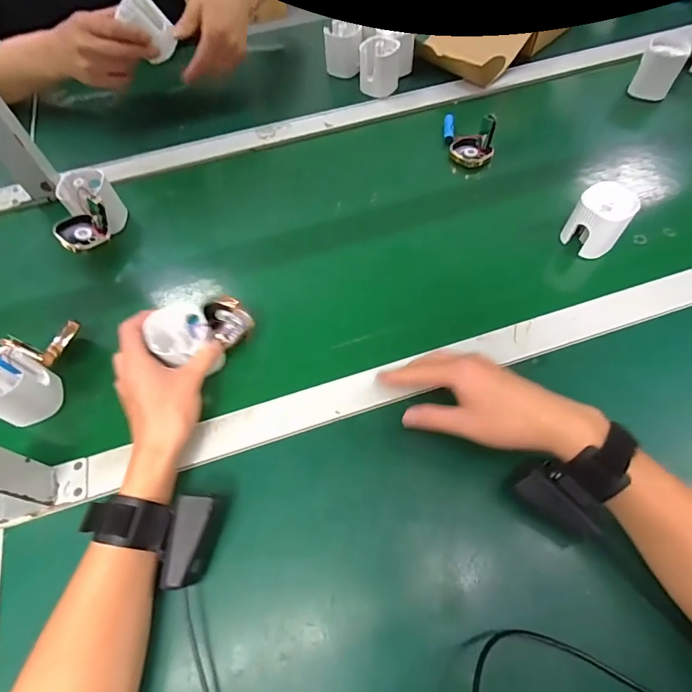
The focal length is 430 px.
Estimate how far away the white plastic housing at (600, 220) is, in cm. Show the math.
Edge pixels: (627, 187), (578, 256)
Real size ≈ 9.9 cm
Size in the image = √((627 − 578)² + (256 − 187)²) = 85 px
Distance from the camera = focal length × real size / size in the image = 430 × 9.9 / 85 = 50.1 cm
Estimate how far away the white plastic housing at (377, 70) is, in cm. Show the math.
Edge pixels: (379, 35), (378, 98)
Real size ≈ 10.0 cm
Size in the image = √((379 − 378)² + (98 − 35)²) = 63 px
Distance from the camera = focal length × real size / size in the image = 430 × 10.0 / 63 = 68.3 cm
